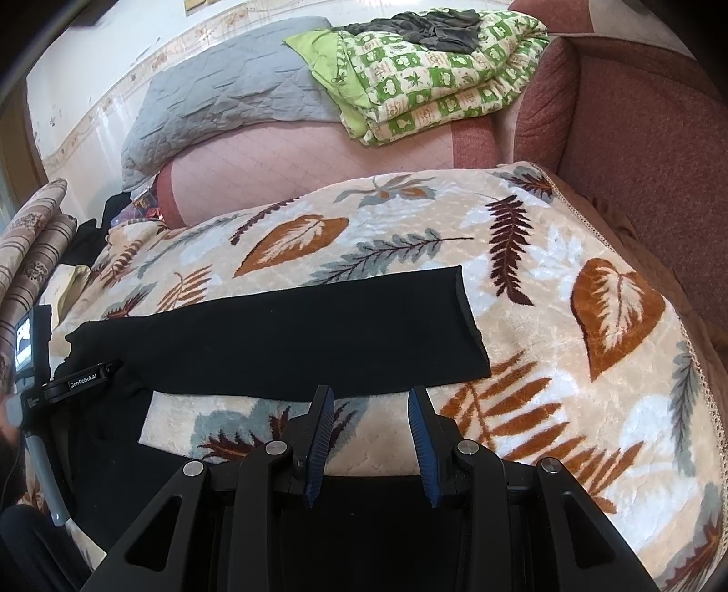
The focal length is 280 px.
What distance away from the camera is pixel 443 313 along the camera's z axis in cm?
20.5

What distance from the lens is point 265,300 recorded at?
266mm

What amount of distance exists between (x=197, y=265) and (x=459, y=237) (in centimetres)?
37.4

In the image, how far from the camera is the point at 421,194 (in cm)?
39.8

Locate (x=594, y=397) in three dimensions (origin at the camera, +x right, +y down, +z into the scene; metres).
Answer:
(0.172, 0.056, 0.154)

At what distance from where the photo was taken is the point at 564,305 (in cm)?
21.7

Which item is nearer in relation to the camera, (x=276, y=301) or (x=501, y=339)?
(x=501, y=339)

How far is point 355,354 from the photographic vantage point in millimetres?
209

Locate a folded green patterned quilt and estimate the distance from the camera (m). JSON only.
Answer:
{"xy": [436, 86], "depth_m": 0.325}

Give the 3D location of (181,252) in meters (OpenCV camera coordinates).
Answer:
(-0.332, -0.125, 0.415)

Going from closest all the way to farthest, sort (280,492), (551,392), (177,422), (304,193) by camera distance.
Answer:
(280,492) → (551,392) → (177,422) → (304,193)

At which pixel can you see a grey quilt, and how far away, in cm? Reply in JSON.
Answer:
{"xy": [218, 105], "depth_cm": 38.7}

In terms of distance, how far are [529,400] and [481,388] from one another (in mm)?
37

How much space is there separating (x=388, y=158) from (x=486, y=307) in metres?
0.390

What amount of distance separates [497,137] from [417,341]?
0.548 meters

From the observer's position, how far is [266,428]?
7.29 inches

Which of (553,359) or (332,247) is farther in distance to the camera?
(332,247)

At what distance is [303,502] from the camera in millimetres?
66

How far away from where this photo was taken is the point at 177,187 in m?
0.505

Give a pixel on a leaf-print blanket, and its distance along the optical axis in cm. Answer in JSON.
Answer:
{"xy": [568, 410], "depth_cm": 15.4}
